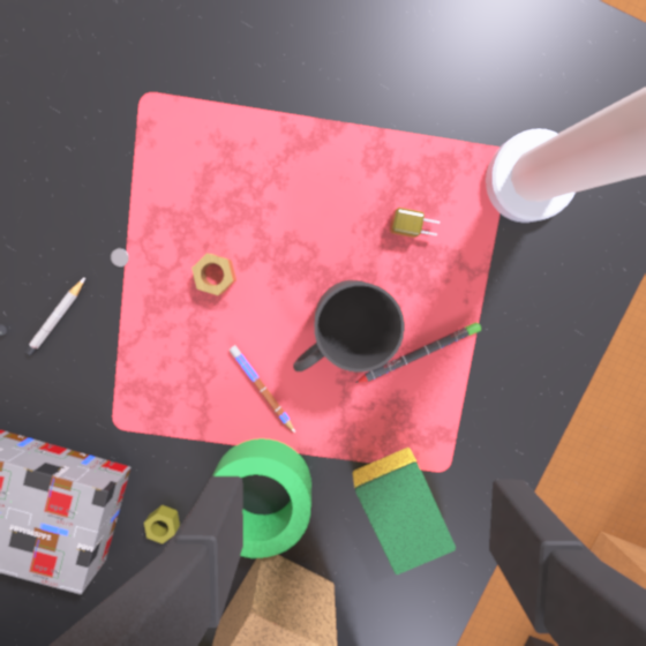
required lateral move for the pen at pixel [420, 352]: right
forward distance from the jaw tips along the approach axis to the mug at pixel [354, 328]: 36 cm
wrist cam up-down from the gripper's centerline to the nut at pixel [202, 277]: up 6 cm
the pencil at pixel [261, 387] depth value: 47 cm
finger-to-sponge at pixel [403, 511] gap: 38 cm
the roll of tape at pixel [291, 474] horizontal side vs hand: left
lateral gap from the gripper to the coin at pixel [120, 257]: left 23 cm
